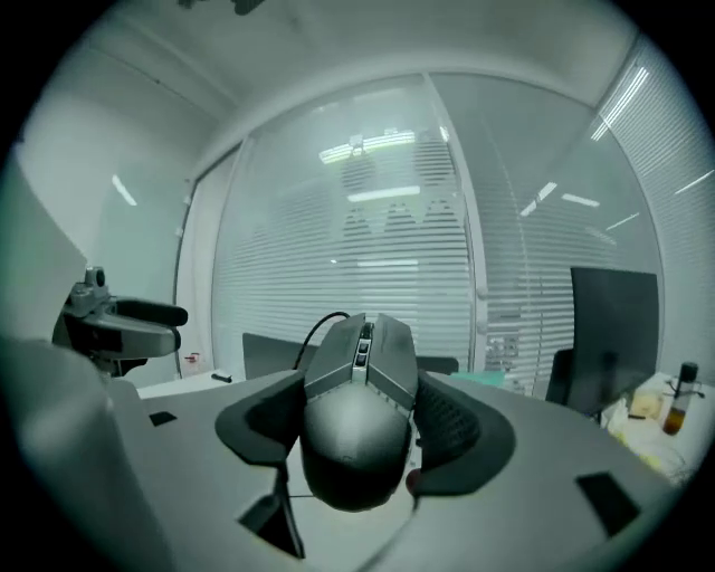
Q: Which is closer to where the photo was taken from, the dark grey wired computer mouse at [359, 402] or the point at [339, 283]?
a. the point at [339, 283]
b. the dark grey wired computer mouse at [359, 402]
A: b
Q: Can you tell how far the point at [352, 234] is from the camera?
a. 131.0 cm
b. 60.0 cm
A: b
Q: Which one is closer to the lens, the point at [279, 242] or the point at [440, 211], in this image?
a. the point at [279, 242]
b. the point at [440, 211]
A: b
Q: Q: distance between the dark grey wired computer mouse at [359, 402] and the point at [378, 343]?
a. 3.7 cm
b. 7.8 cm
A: a
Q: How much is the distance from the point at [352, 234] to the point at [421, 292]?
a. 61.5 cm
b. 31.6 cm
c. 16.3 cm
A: b
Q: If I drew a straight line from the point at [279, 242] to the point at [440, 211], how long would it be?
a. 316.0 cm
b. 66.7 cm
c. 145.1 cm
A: b
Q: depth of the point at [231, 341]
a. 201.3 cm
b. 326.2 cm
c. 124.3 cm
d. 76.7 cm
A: d
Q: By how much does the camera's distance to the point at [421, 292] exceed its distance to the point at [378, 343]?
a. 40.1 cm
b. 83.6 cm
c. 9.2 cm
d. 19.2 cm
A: a
